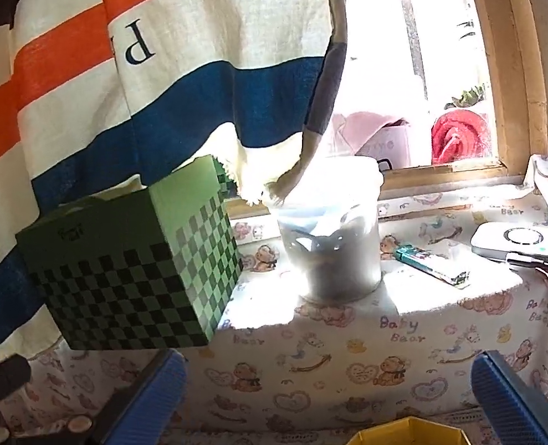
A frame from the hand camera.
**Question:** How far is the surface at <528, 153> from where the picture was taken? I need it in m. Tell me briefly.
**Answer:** The depth at the surface at <528, 153> is 0.319 m.

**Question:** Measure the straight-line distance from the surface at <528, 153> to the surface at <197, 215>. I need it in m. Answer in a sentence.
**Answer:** The surface at <528, 153> and the surface at <197, 215> are 0.378 m apart.

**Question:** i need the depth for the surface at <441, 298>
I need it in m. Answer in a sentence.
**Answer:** From the lens, the surface at <441, 298> is about 0.237 m away.

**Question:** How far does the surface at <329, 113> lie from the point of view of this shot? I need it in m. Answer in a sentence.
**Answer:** The camera sees the surface at <329, 113> at a depth of 0.214 m.

